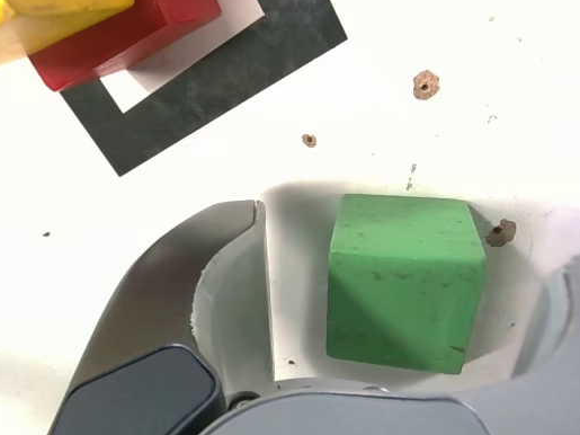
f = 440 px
Am I right that the green cube seen at 407,258 is wider than 2 centimetres?
yes
